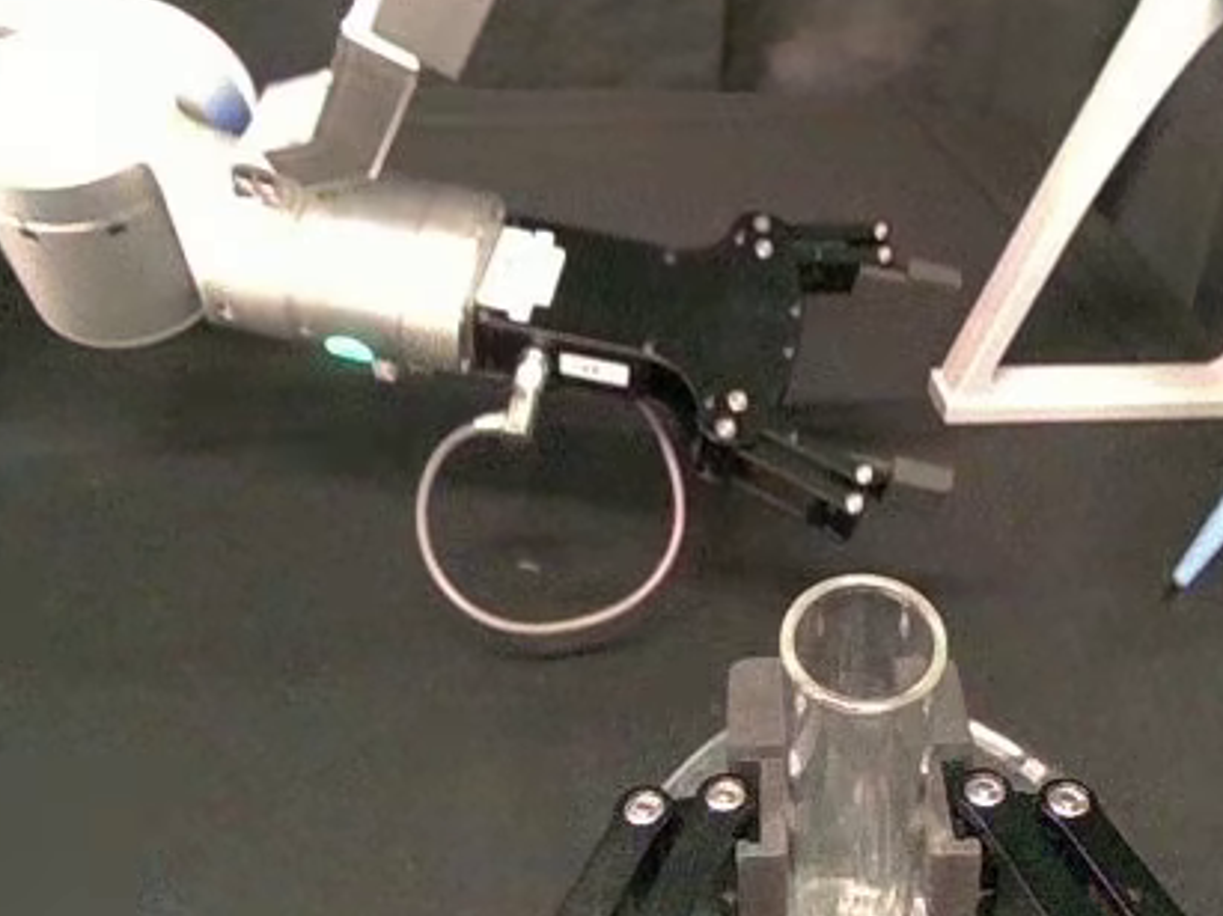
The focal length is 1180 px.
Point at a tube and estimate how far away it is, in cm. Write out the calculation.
Position in the image: (870, 780)
Edges: (790, 753), (929, 753)
Apparent span = 929 - 790 = 139 px
True span ≈ 1.7 cm
Depth = focal length · true span / apparent span = 1180 · 1.7 / 139 = 14.4 cm
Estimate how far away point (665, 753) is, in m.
0.36
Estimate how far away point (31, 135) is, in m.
0.31
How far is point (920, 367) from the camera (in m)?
0.55
